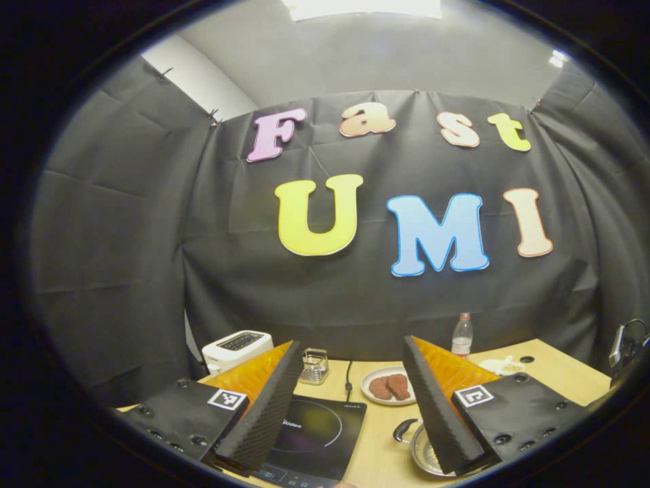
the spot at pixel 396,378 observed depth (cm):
49.1
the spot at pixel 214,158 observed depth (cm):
102.1
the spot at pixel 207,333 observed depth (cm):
85.4
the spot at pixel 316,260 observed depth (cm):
78.1
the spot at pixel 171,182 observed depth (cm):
84.9
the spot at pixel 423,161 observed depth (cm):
75.4
